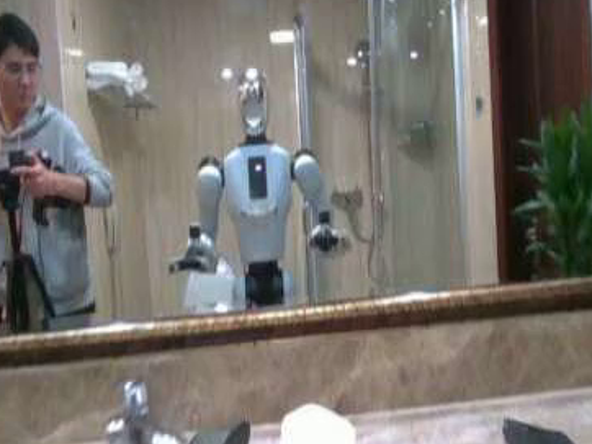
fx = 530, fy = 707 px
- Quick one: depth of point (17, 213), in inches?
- The camera is 78.5 in from point (17, 213).
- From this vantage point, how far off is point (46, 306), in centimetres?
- Roughly 201.2 cm from the viewpoint.
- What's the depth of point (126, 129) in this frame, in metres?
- Somewhere near 3.120 m.
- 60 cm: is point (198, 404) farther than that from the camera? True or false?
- True.
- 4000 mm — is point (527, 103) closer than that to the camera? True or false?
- True.
